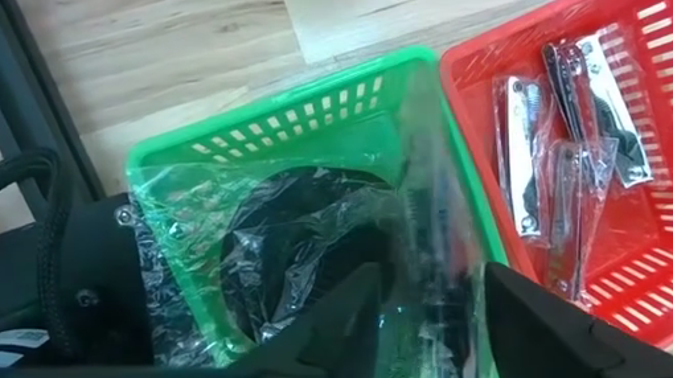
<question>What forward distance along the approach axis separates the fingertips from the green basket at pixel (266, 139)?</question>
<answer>8 centimeters.</answer>
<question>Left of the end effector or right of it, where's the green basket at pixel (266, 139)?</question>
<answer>Left.</answer>
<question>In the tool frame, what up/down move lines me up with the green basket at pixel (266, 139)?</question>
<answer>Up by 2 centimeters.</answer>
